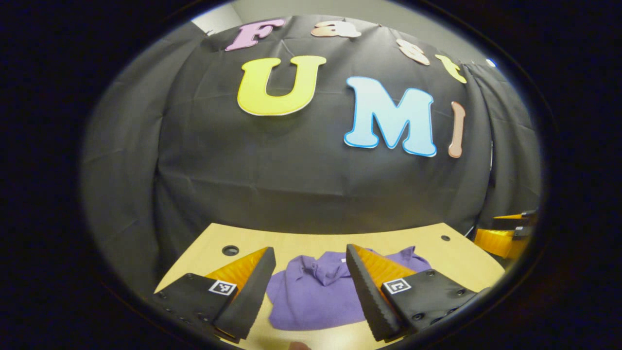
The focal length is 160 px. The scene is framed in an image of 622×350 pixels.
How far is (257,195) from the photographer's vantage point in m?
0.562

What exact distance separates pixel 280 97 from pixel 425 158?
2.088 ft

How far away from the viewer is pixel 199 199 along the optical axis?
0.580 meters

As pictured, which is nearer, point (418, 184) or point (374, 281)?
point (374, 281)

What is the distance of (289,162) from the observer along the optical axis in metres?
0.536

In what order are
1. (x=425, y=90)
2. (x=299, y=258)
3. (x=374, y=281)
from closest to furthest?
(x=374, y=281) < (x=299, y=258) < (x=425, y=90)

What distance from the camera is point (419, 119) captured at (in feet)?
1.550

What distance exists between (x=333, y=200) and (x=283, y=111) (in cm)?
41.5

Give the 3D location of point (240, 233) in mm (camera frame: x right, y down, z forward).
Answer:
(-259, 237, 501)

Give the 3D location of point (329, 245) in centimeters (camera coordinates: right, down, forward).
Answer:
(6.5, 26.8, 49.0)

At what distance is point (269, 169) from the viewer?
0.542 meters

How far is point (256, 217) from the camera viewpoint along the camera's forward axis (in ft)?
1.919

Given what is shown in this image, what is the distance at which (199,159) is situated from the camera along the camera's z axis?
21.32 inches

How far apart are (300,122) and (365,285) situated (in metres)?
0.543

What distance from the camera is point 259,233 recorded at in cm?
52.3

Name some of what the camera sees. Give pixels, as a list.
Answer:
- garment [311, 297]

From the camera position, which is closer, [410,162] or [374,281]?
[374,281]

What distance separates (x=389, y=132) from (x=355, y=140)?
0.448 feet
